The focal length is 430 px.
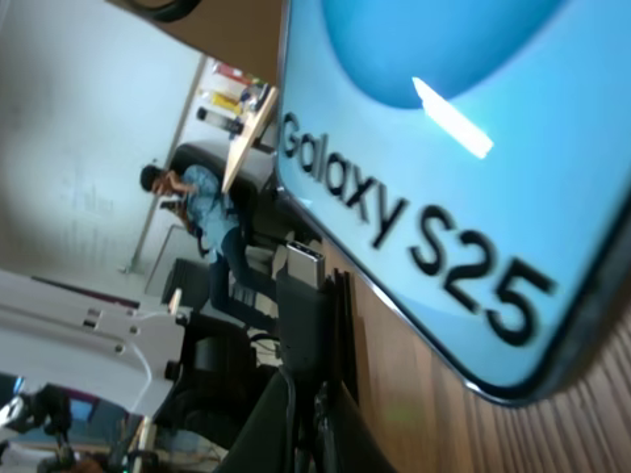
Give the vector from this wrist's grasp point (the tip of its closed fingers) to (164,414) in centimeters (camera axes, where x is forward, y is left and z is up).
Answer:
(20.8, 10.6, -9.3)

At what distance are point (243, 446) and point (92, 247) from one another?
3.224m

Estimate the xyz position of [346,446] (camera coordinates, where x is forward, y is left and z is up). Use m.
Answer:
(0.061, -0.004, -0.030)

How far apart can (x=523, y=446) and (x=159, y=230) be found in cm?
284.4

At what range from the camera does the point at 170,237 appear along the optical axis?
2.860 meters

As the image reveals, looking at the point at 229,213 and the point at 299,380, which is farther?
the point at 229,213

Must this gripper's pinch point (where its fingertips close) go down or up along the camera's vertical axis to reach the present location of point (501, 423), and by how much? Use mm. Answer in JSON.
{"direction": "down", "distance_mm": 72}

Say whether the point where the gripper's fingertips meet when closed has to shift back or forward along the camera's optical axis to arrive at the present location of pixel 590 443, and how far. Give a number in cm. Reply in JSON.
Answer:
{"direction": "forward", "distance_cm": 10.3}

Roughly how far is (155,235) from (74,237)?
0.554 m

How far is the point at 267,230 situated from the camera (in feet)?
8.037

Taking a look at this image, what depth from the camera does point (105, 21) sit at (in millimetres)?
2021

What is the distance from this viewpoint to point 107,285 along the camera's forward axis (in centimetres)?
313.1

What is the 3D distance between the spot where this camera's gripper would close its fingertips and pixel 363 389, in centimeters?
30.5

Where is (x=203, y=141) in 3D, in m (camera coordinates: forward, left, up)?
(2.434, 0.645, 0.548)

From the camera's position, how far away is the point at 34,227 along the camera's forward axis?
2.772 metres

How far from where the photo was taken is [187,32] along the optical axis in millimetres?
670

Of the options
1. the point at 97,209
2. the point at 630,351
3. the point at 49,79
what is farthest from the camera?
the point at 97,209

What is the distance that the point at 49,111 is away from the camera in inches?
89.65

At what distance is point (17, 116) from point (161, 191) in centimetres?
84.3

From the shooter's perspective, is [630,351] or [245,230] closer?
[630,351]

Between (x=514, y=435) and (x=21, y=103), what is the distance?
275.1 cm

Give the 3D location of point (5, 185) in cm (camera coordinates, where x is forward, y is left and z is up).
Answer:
(255.7, 189.5, 31.0)

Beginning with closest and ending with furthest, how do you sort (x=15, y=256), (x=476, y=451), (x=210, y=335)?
1. (x=476, y=451)
2. (x=210, y=335)
3. (x=15, y=256)

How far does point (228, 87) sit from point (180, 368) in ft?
7.092

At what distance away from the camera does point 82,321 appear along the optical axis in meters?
0.292

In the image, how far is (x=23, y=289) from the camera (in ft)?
0.929

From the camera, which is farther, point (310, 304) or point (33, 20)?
point (33, 20)
